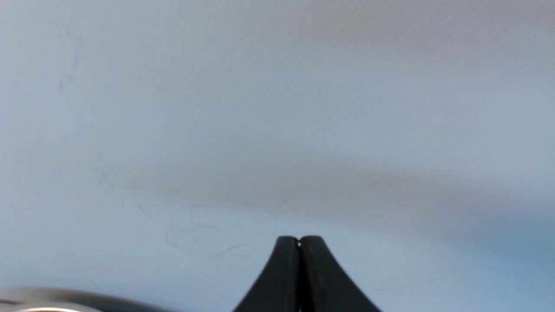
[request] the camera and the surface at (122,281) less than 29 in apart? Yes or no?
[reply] Yes.
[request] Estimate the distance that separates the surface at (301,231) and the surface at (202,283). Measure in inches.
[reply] Roughly 4.1 in.
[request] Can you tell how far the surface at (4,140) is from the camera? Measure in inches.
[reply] Depth: 10.5 in.
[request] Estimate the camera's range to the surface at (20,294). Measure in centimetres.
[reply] Its depth is about 36.9 cm.
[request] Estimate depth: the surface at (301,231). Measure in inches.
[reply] Close to 11.1 in.
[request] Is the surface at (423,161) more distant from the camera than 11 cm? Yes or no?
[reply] Yes.
